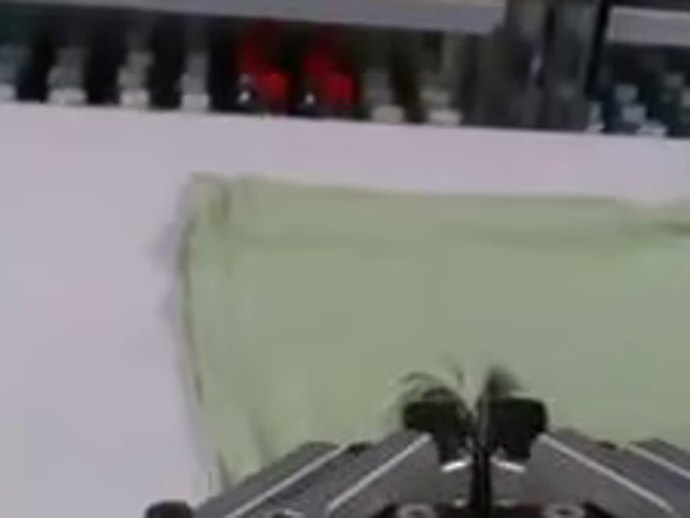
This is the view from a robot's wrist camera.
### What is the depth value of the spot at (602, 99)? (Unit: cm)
133 centimeters.

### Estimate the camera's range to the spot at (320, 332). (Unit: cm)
43 centimeters.

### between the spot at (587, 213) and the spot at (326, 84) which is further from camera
The spot at (326, 84).

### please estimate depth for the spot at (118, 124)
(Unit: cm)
57 centimeters.

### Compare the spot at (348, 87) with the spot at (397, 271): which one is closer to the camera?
The spot at (397, 271).

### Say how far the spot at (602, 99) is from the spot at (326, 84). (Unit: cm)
42 centimeters.

